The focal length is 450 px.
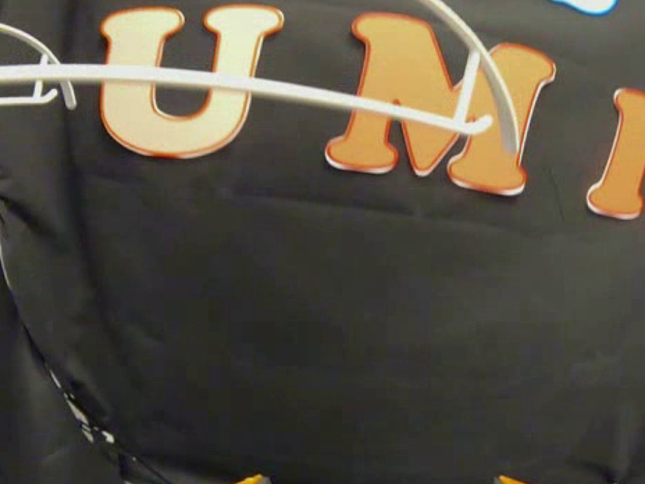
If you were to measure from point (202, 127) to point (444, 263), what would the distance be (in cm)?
49.2

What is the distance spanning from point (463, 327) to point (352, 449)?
16.77 inches

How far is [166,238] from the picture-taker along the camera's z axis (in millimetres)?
772

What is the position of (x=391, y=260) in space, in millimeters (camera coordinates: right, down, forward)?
(118, 36, 761)

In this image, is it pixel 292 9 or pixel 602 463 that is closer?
pixel 292 9

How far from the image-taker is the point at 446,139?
0.684 m

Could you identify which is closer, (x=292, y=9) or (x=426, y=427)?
(x=292, y=9)

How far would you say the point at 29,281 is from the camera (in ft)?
2.534

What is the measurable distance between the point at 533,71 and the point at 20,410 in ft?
4.019

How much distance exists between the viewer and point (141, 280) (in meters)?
0.808

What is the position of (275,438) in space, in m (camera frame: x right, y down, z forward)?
(-0.118, 0.497, 0.910)

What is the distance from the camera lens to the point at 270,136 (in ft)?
2.296

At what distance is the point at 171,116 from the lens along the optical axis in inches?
27.08

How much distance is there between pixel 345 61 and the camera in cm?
64.9

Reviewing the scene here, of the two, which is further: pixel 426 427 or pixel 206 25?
pixel 426 427

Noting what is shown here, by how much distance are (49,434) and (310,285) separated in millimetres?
711

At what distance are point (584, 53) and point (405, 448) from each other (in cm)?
102.2

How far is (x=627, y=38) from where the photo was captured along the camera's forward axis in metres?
0.627

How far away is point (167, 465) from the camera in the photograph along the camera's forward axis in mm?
979

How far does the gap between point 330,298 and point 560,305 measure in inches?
18.16

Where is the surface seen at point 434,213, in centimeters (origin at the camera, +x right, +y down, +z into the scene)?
(18.6, -5.7, 73.0)
